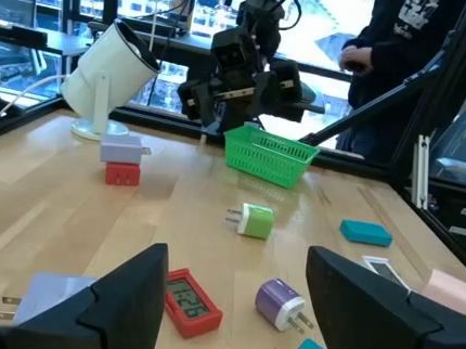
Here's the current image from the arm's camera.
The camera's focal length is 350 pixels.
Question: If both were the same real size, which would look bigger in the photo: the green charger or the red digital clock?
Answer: The red digital clock

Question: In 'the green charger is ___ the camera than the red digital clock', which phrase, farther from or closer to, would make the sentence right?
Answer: Farther from

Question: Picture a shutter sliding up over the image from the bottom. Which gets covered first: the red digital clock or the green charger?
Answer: The red digital clock

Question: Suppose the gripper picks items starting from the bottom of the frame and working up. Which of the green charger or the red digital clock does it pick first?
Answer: The red digital clock

